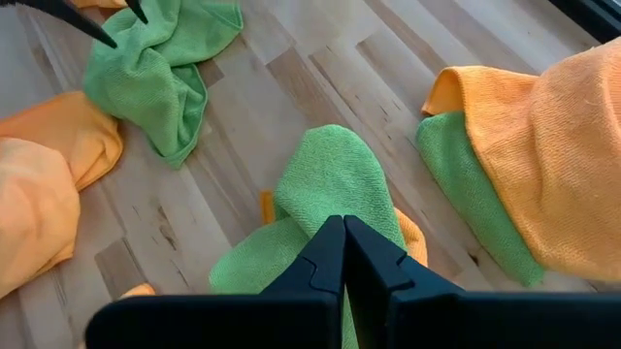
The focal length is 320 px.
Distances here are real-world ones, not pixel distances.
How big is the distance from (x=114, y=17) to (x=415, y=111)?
356mm

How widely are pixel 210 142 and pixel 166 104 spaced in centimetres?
5.7

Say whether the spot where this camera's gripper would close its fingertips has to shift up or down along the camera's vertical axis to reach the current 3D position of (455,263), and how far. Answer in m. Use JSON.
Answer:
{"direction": "down", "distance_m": 0.059}

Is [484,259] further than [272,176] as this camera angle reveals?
No

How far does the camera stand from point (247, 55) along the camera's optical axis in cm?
36.1

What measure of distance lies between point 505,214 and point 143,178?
13.94 inches

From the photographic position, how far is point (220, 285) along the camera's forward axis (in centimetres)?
27.5

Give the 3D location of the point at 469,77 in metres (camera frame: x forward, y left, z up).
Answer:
(0.286, -0.139, 0.090)

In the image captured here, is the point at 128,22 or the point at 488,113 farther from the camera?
the point at 128,22

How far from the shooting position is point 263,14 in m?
0.372

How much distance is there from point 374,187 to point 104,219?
0.289 meters

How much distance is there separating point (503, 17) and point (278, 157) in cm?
27.5

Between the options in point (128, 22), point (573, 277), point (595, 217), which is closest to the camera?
point (595, 217)

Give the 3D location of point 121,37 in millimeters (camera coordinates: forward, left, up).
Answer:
(333, 208, 147)

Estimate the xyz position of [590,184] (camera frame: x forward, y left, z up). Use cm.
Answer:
(21.8, -19.2, -0.6)

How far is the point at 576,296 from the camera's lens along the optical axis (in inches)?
1.42

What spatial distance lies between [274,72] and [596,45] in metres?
0.323

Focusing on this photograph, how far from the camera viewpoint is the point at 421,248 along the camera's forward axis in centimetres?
25.6

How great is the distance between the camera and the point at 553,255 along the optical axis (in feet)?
0.758

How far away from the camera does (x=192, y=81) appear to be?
1.164ft

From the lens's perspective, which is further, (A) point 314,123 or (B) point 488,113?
(A) point 314,123

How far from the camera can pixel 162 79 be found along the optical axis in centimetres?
30.5

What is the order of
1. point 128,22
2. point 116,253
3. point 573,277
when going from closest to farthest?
point 573,277
point 116,253
point 128,22

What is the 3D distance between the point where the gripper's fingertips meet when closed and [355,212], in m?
0.143

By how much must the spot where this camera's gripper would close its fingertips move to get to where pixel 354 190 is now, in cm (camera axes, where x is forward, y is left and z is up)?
(15.2, -2.1, 0.6)

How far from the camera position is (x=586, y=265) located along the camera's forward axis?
224mm

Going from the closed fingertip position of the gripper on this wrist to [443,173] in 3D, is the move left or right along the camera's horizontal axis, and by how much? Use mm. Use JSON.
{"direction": "right", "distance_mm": 105}
